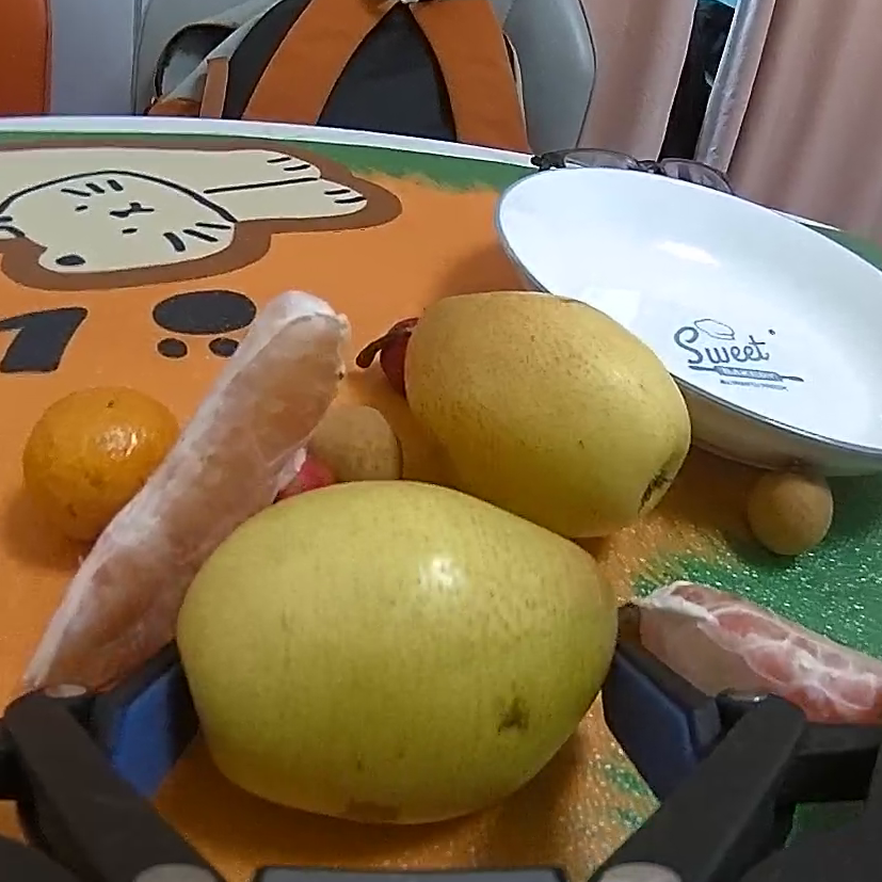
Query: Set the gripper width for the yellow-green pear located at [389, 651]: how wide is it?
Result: Maybe 68 millimeters.
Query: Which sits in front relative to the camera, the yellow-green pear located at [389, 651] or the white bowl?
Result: It looks like the yellow-green pear is nearer.
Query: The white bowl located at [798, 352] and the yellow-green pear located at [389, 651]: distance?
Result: Just about 273 millimeters.
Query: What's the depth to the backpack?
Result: The camera is 653 millimeters from the backpack.
